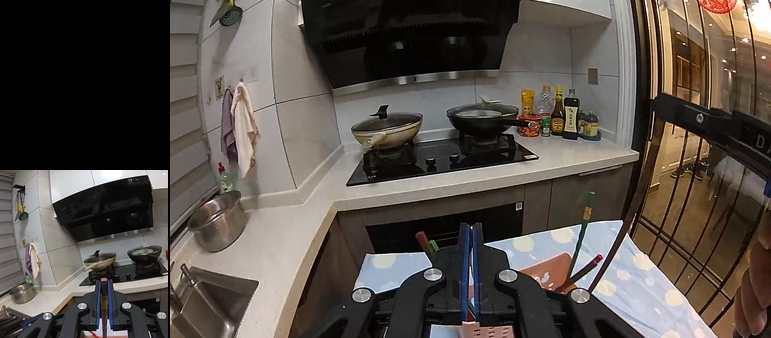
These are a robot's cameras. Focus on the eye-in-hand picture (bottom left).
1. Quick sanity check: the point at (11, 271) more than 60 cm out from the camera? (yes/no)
Yes
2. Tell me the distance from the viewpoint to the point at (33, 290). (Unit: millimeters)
Approx. 946 mm
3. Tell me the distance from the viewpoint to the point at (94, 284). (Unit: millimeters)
Approx. 912 mm
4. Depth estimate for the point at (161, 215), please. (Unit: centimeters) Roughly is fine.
Approx. 98 cm
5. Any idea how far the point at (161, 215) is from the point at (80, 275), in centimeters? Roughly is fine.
Approx. 114 cm
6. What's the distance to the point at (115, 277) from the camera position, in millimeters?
Approx. 891 mm
